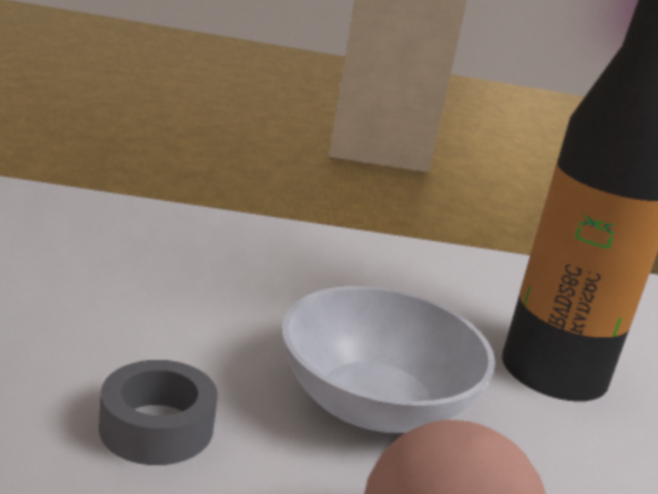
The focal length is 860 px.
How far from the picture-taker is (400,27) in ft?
9.252

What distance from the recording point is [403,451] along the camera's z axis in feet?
0.970

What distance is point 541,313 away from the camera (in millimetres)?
434

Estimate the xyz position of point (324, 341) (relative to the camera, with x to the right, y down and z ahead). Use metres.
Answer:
(-0.002, 0.048, 0.435)

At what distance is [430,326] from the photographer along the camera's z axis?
1.454 ft

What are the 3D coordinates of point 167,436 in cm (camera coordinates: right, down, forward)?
(-6.5, 7.6, 35.0)

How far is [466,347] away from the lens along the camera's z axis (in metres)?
0.426

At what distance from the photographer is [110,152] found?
2744 millimetres

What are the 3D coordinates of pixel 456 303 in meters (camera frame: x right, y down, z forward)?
(0.078, 0.034, 0.522)

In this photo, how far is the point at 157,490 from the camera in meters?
0.343

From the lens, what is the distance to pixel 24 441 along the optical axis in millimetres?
356

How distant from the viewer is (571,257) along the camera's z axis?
1.362 ft
